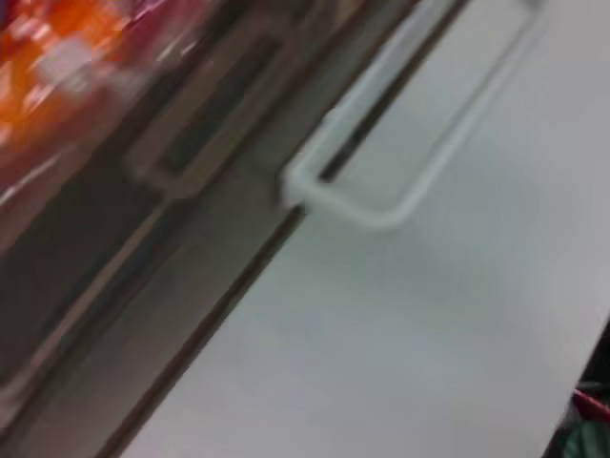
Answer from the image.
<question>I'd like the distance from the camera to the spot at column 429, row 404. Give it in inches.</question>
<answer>14.9 inches</answer>
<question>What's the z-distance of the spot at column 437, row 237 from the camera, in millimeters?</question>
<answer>416 millimeters</answer>
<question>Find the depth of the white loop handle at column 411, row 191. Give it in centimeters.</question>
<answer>42.3 centimeters</answer>
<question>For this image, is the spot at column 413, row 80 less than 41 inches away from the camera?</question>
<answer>Yes</answer>
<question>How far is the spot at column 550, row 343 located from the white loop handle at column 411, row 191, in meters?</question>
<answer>0.140 meters</answer>
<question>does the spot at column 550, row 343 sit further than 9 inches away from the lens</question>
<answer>Yes</answer>
